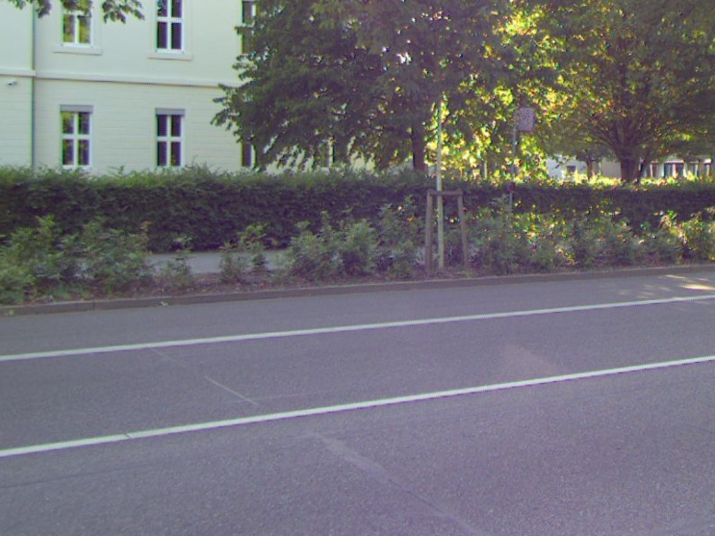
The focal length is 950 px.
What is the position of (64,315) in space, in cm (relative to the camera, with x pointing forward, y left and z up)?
(1065, 310, -45)

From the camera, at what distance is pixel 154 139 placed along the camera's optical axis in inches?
1615

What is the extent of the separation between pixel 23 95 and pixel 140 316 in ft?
75.3

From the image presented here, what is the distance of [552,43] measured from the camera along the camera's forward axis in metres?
23.0

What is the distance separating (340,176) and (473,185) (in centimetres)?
326

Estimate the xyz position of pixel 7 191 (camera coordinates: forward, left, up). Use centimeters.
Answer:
(1741, 612, 132)

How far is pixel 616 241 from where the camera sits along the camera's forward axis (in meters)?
16.2

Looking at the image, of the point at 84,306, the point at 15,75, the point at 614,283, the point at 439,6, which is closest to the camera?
the point at 84,306

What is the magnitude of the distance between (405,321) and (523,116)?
483 inches

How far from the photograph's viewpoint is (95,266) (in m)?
12.6

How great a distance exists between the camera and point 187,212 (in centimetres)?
1885

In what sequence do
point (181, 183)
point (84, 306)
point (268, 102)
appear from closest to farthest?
1. point (84, 306)
2. point (181, 183)
3. point (268, 102)

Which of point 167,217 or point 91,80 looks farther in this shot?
point 91,80

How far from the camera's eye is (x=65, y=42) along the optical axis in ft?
105

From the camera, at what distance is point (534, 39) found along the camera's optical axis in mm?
23174

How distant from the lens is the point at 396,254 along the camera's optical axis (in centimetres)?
1445

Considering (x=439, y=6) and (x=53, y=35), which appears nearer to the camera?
(x=439, y=6)

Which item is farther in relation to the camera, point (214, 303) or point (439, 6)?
point (439, 6)

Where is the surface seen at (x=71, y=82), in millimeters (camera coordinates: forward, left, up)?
(32161, 9378, 5954)

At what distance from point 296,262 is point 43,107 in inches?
801

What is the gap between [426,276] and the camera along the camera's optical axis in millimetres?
14013

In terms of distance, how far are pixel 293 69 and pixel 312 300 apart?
39.2ft

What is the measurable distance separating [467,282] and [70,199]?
8.23m
